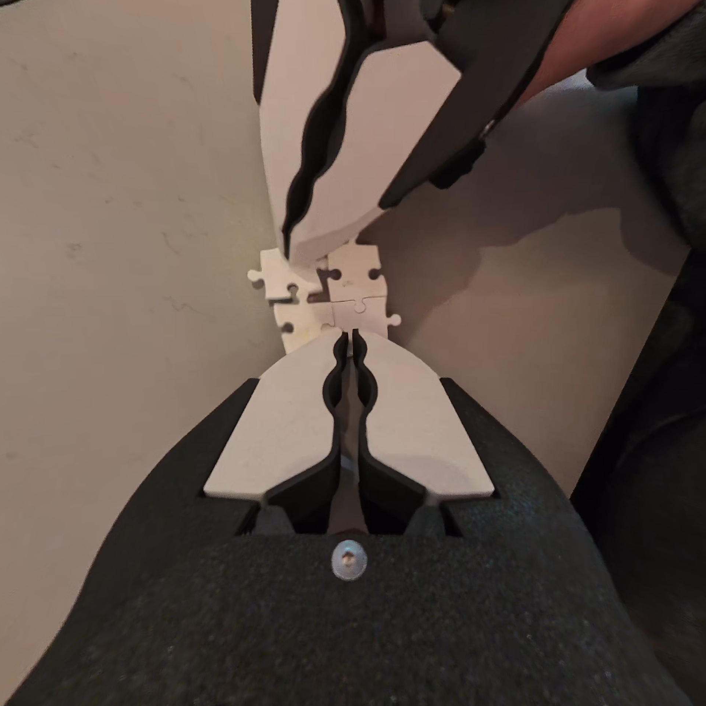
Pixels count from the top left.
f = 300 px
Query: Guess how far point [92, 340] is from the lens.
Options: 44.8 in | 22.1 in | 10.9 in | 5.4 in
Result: 5.4 in
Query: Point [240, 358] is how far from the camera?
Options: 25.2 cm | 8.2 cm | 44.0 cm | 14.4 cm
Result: 14.4 cm
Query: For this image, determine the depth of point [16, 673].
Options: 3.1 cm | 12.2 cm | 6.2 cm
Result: 12.2 cm
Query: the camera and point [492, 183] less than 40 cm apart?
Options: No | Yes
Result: Yes
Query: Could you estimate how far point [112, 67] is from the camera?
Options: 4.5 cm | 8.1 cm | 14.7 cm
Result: 14.7 cm
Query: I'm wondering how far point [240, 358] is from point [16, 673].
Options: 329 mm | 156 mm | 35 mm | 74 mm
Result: 156 mm
